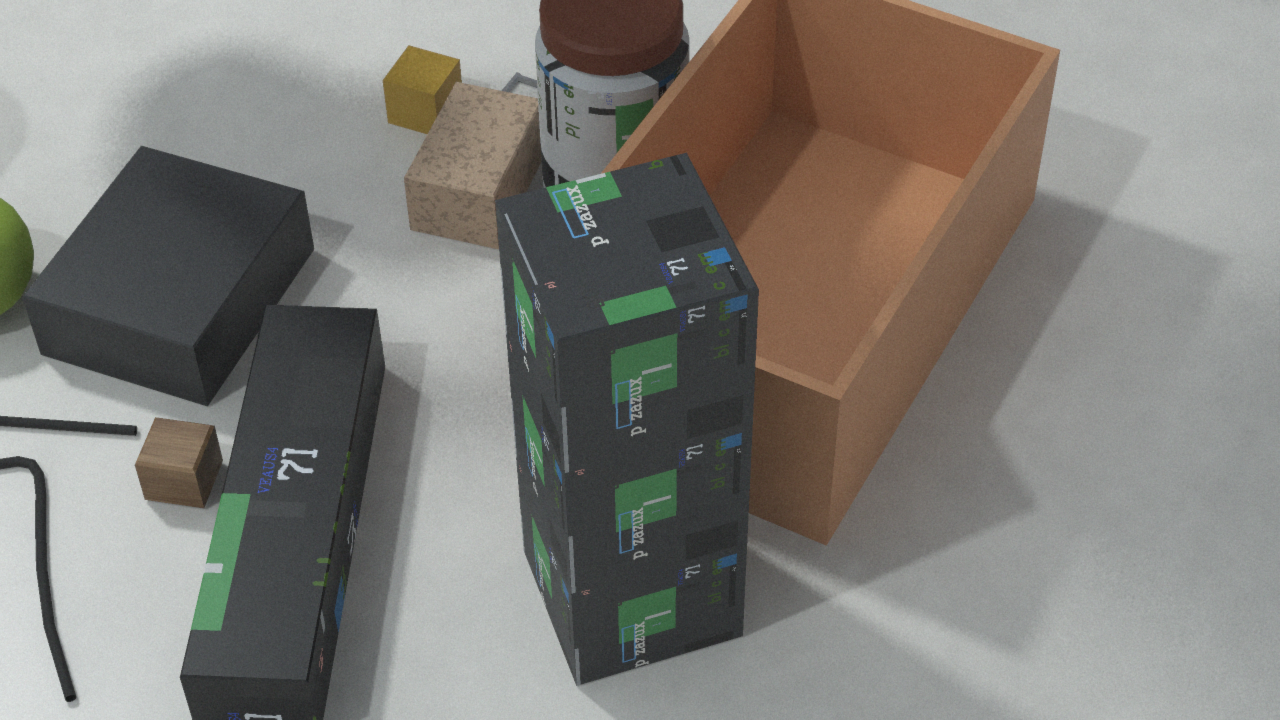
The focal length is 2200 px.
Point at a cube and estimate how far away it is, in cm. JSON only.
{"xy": [419, 87], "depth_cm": 100.4}
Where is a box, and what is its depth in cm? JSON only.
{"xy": [287, 519], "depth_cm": 82.7}
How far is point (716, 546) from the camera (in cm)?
78.5
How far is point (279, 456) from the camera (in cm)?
84.7
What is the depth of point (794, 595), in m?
0.848
